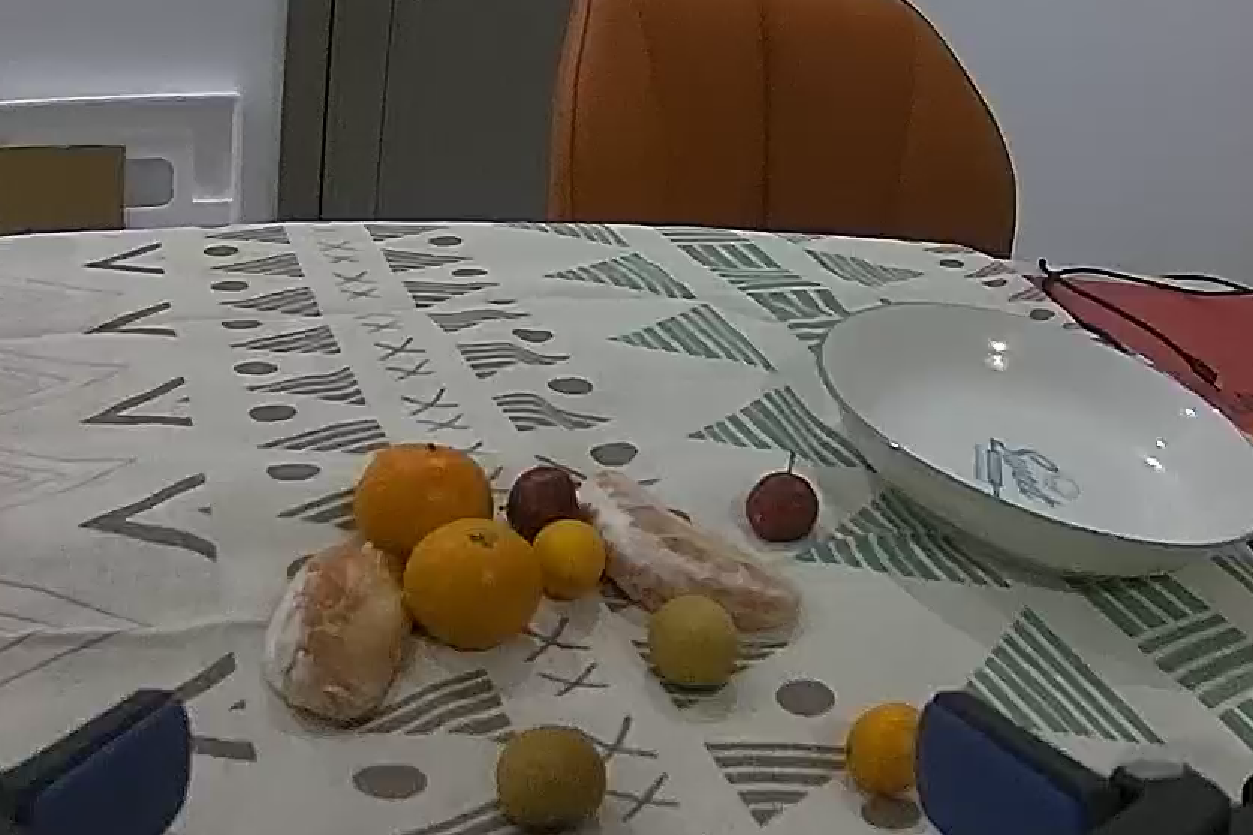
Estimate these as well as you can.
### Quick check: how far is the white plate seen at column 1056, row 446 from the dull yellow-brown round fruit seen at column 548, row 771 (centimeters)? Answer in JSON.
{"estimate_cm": 32.3}

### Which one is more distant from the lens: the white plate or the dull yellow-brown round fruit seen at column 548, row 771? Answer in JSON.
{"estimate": "white plate"}

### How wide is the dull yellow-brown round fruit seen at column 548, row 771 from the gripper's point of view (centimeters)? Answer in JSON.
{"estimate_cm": 2.7}

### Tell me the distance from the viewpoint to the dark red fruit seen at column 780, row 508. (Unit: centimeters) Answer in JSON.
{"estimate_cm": 38.5}

